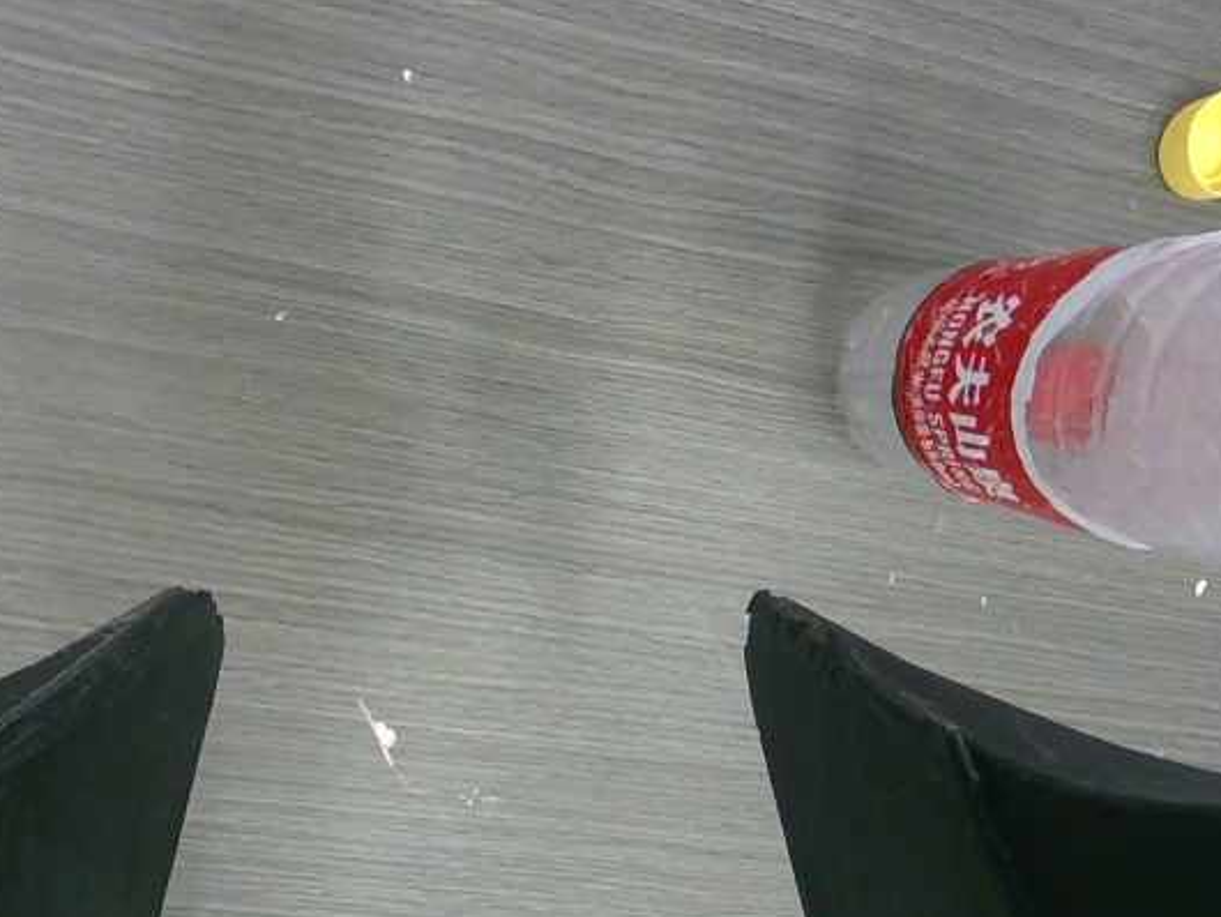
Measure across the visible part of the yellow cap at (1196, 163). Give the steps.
Actual size ≈ 2.8 cm
Endpoints: (1196, 100), (1196, 199)
Size in the image = 199 - 100 = 99 px
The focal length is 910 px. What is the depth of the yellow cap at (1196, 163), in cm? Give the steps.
Distance from the camera = focal length * actual size / size in the image = 910 * 2.8 / 99 = 25.7 cm
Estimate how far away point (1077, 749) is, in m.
0.08
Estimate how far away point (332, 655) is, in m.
0.27
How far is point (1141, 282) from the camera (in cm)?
16.5
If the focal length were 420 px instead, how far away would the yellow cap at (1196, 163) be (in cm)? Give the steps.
Distance from the camera = focal length * actual size / size in the image = 420 * 2.8 / 99 = 11.9 cm
